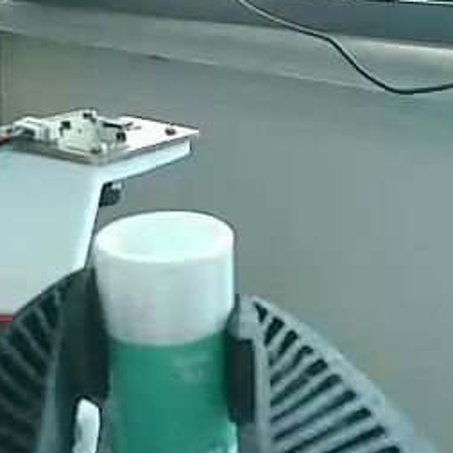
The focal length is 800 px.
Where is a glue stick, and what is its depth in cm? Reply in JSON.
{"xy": [162, 265], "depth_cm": 11.2}
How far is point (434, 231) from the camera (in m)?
0.50
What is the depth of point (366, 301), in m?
0.54
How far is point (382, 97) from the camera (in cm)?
50.5
